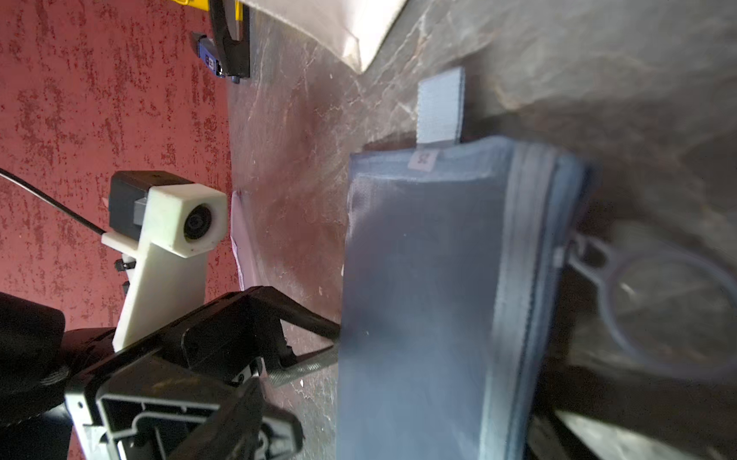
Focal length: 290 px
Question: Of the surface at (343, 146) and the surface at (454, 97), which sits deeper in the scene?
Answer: The surface at (343, 146).

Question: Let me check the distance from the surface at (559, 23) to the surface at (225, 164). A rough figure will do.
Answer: About 71 cm.

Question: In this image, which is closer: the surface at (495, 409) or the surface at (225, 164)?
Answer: The surface at (495, 409).

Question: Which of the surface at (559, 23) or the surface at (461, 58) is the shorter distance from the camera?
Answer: The surface at (559, 23).

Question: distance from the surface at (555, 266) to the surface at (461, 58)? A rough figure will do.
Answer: About 7 cm.

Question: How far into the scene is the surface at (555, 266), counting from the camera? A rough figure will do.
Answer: About 7 cm.

